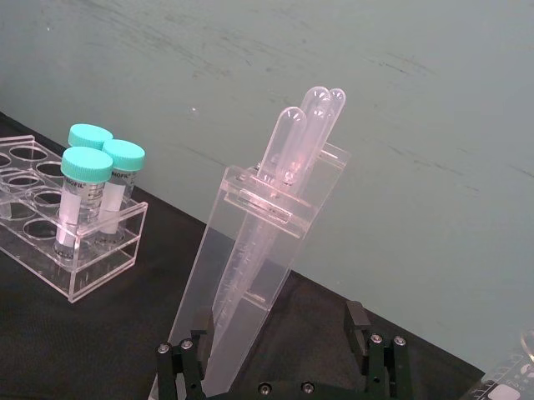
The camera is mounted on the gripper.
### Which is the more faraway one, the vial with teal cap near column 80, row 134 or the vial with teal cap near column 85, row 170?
the vial with teal cap near column 80, row 134

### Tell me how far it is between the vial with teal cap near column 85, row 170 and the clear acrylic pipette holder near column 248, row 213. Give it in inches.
5.9 inches

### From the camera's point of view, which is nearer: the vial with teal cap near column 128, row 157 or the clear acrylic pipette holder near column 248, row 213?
the clear acrylic pipette holder

